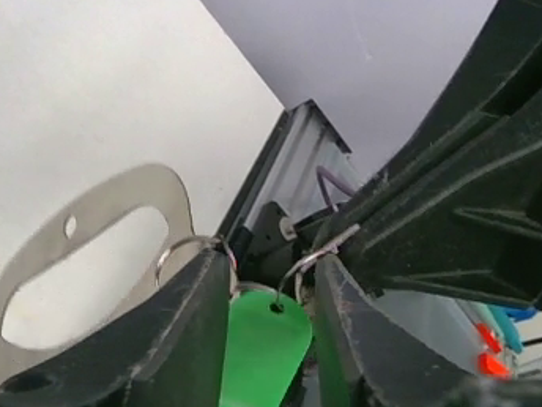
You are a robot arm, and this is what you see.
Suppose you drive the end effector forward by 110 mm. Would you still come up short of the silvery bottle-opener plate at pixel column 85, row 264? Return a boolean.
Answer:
true
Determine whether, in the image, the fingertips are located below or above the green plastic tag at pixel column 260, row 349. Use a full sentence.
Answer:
In the image, the fingertips are above the green plastic tag at pixel column 260, row 349.
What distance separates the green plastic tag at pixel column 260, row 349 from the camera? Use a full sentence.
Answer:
The z-distance from the camera to the green plastic tag at pixel column 260, row 349 is 178 mm.
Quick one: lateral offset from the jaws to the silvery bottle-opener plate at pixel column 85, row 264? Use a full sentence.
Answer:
To be in line with the silvery bottle-opener plate at pixel column 85, row 264, the fingertips should slide 143 mm to the left.
